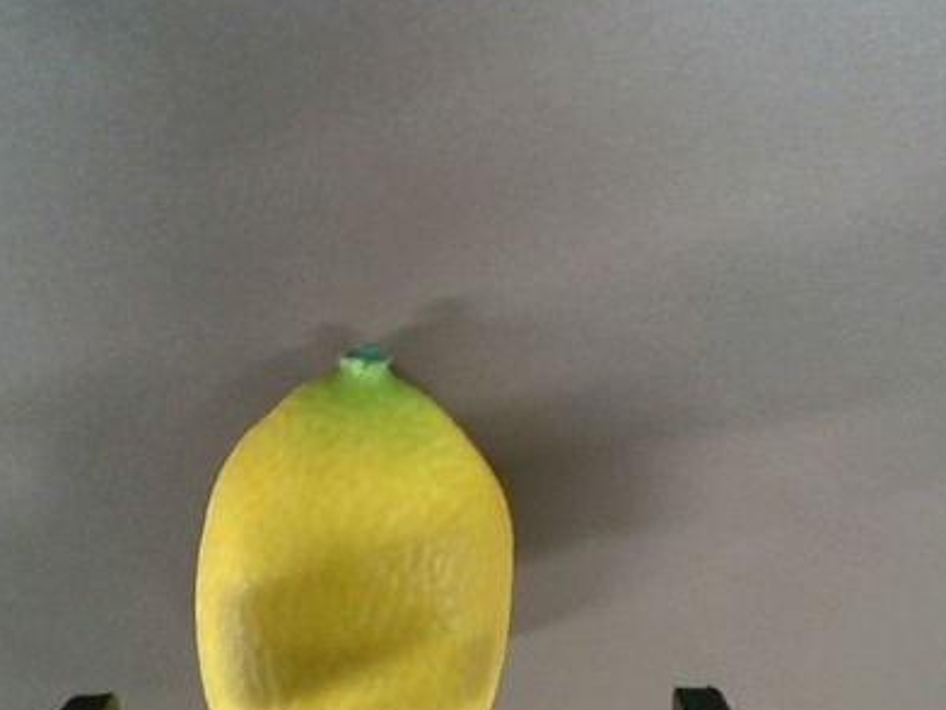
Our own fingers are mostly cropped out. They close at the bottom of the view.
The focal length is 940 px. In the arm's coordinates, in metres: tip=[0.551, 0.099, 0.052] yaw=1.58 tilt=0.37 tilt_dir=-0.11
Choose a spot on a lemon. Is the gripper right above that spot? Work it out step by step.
Lemon: pixel (355, 546)
Going straight down, the gripper lands at: (402, 683)
Gap right in the image ≈ -0.008 m
Gap up in the image ≈ 0.025 m
Image right, in the arm's axes = (cos(yaw), sin(yaw)) = (cos(1.58), sin(1.58)) = (-0.009, 1.000)
Image up, in the arm's axes = (-sin(yaw), cos(yaw)) = (-1.000, -0.009)
Move = gap right × image right + gap up × image up = -0.008 × (-0.009, 1.000) + 0.025 × (-1.000, -0.009) = (-0.025, -0.008) m
Goal = tip + move = (0.551, 0.099) + (-0.025, -0.008) = (0.526, 0.091) m
Distance to move = √((-0.025)² + (-0.008)²) = 0.026 m
Lined up (within 0.02 m)? 0.026 ≥ 0.02, so no
